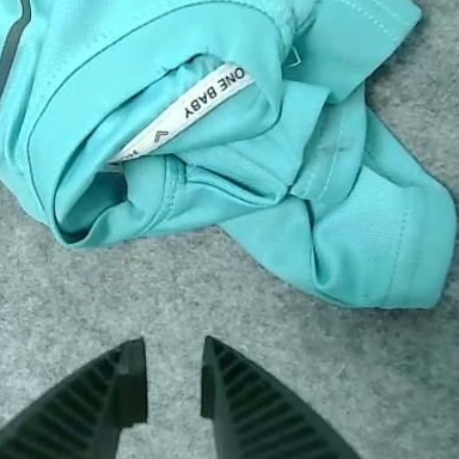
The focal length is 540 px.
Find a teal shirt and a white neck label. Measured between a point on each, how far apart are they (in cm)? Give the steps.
Teal shirt: pixel (51, 68), depth ~ 18.4 cm
White neck label: pixel (227, 80), depth ~ 17.2 cm
Offset in the image plane ~ 5.9 cm
Depth offset = 18.4 - 17.2 = 1.2 cm
Straight-line distance = sqrt(offset in the image plane**2 + depth offset**2) = sqrt(5.9**2 + 1.2**2) = 6.0 cm
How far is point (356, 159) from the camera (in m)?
0.189
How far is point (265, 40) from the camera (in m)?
0.167
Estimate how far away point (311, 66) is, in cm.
18.3
